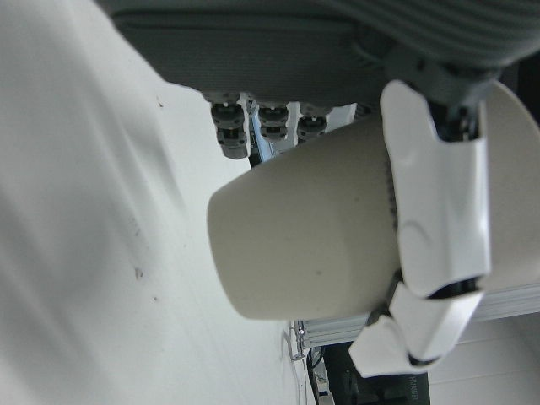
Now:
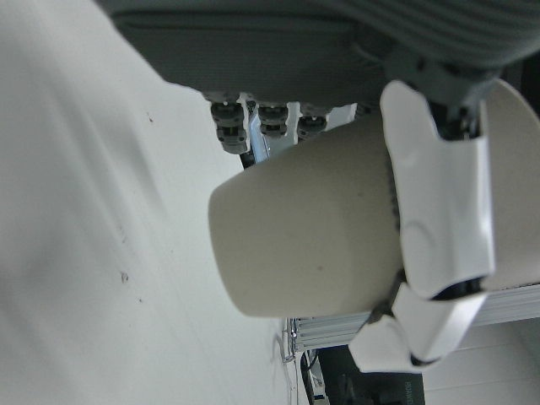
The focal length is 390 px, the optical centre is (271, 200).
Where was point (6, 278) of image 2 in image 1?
[15, 274]
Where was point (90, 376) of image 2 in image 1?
[107, 382]
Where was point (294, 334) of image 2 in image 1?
[302, 331]
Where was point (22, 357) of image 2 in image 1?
[34, 363]
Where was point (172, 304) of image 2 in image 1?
[186, 302]
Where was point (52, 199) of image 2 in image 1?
[63, 188]
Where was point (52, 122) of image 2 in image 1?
[61, 104]
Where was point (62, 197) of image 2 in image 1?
[73, 185]
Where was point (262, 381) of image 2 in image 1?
[273, 380]
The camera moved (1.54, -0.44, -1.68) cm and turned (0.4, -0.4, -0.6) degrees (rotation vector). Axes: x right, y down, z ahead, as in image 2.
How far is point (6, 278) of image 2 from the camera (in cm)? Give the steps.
In image 1: (15, 274)
Lens distortion: small
With the camera's turn undone = (15, 274) rotated by (-0.4, 0.4, 0.6) degrees = (18, 274)
Shift in x = 18 - 6 = 12 px
Pixels from centre = 18 - 271 = -253 px
Depth = (focal length * move right - pixels from centre * move ahead) / shift = (390 * 1.54 - (-253) * (-1.68)) / 12 = (600.6 - 425.04) / 12 = 175.56 / 12 = 14.6 cm
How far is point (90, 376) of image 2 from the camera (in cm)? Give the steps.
In image 1: (107, 382)
Lens distortion: small
With the camera's turn undone = (107, 382) rotated by (-0.4, 0.4, 0.6) degrees = (108, 383)
Shift in x = 108 - 90 = 18 px
Pixels from centre = 108 - 271 = -163 px
Depth = (focal length * move right - pixels from centre * move ahead) / shift = (390 * 1.54 - (-163) * (-1.68)) / 18 = (600.6 - 273.84) / 18 = 326.76 / 18 = 18.2 cm
